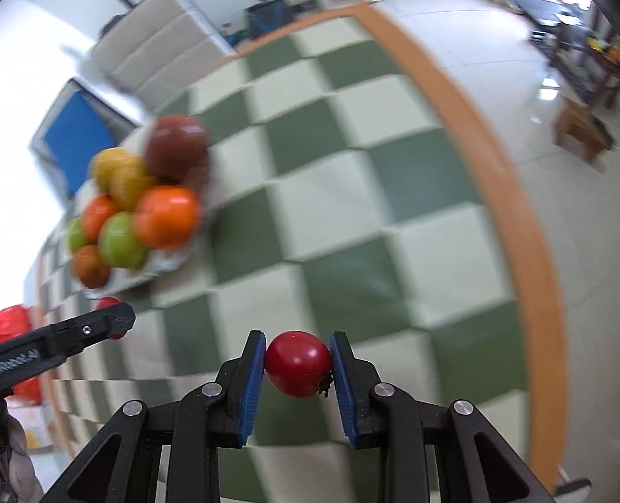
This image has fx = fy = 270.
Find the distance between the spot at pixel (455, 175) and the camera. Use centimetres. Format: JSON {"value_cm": 18.5}
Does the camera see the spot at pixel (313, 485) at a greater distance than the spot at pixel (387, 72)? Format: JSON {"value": false}
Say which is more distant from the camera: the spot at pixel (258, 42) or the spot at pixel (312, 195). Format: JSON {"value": "spot at pixel (258, 42)"}
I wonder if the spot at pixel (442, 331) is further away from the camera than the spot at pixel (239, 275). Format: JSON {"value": false}
